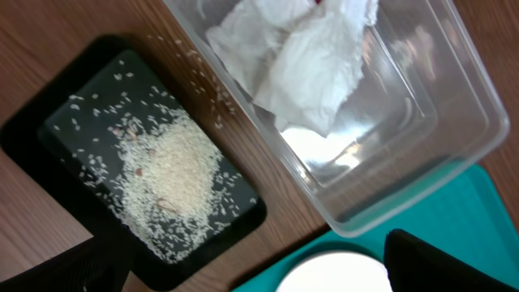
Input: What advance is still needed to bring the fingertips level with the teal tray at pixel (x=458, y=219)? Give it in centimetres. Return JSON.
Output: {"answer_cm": 21.6}
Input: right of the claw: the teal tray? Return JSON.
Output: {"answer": true}
